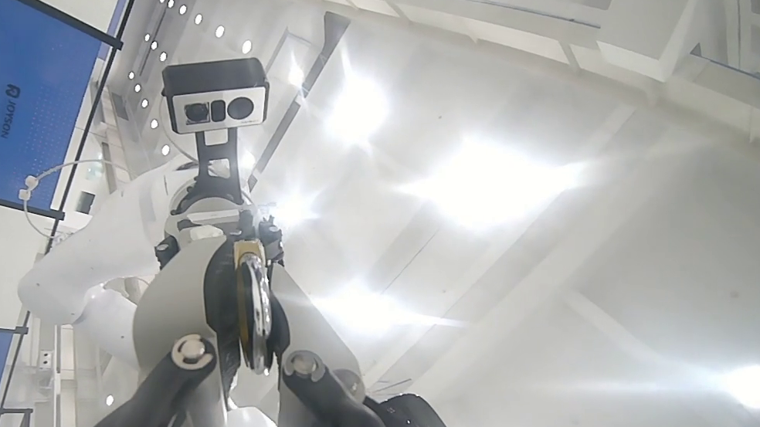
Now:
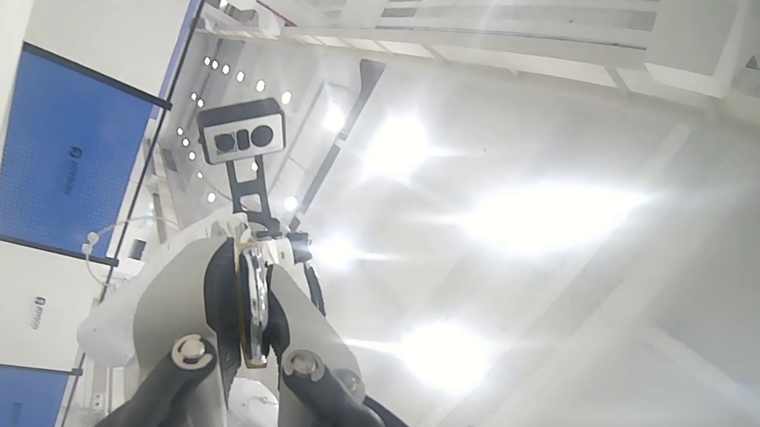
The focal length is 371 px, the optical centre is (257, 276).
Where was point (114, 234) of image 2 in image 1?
[59, 184]
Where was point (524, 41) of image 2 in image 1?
[486, 8]
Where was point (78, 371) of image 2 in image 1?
[23, 330]
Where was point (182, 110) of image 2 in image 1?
[134, 52]
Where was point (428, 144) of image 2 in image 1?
[387, 108]
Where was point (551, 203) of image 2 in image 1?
[496, 173]
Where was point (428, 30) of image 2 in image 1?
out of view
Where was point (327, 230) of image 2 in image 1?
[284, 189]
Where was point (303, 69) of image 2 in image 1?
[266, 17]
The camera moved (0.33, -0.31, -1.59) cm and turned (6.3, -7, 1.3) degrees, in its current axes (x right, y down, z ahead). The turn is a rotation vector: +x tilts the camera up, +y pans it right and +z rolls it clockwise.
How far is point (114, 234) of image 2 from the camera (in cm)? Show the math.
Match in image 1: (59, 184)
Lens distortion: small
With the camera's turn undone = (59, 184) rotated by (-6.3, 7, -1.3) degrees = (116, 234)
Shift in x = 116 - 114 = 2 px, too small to triangulate
Depth by eye ≈ 333.0 cm
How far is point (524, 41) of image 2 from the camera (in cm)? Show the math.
Match in image 1: (486, 8)
Lens distortion: too large to triangulate
Depth by eye ≈ 376.0 cm
